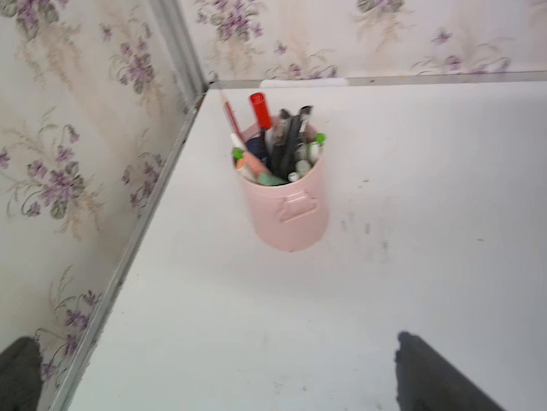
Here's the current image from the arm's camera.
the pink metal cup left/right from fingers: 0.065 m right.
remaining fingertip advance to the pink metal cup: 0.230 m.
